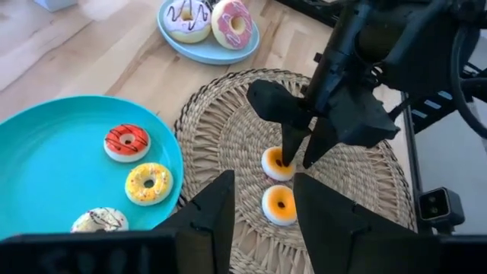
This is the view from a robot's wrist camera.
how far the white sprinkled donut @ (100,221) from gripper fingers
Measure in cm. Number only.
20.0
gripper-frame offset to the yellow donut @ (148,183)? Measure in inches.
4.7 to the left / 3.3 down / 5.7 forward
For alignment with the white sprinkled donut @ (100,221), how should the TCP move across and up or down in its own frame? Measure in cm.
14.8 to the left / 9.7 down
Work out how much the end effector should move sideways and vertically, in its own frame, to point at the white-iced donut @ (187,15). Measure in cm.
10.8 to the left / 11.0 up
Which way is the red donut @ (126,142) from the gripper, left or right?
left
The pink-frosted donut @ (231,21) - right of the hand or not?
no
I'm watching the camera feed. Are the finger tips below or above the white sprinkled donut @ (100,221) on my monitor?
above
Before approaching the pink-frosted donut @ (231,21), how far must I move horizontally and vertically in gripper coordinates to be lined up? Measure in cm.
3.6 to the left / 10.3 up
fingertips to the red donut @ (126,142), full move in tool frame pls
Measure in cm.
14.7 to the left / 4.4 down / 16.7 forward
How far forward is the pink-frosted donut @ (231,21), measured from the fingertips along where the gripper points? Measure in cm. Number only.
38.5
